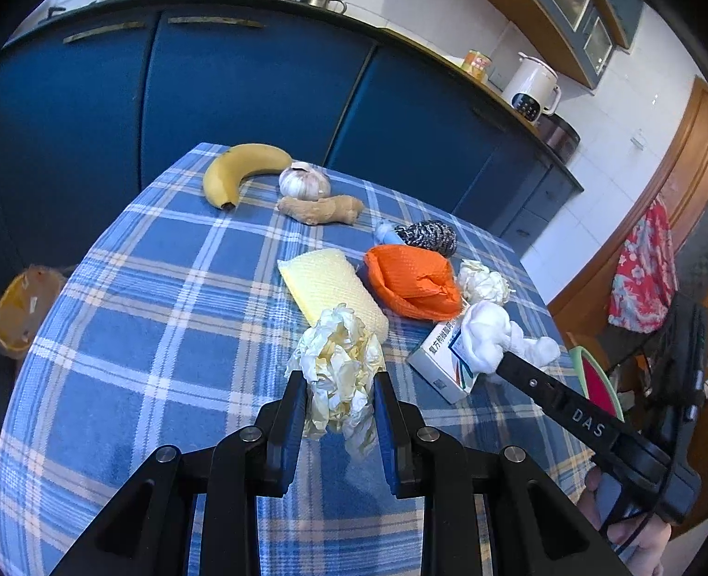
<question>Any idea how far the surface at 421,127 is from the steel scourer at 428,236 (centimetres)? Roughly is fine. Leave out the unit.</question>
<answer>43</answer>
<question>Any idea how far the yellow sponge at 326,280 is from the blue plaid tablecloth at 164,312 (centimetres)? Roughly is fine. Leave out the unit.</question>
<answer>11</answer>
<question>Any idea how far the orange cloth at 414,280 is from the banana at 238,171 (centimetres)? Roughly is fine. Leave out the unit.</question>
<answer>20</answer>
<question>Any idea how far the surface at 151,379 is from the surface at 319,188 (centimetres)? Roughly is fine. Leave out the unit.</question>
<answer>23</answer>
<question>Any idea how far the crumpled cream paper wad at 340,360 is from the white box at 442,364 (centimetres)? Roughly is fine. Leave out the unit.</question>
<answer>11</answer>
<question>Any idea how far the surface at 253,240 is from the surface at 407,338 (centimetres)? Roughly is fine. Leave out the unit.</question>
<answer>15</answer>
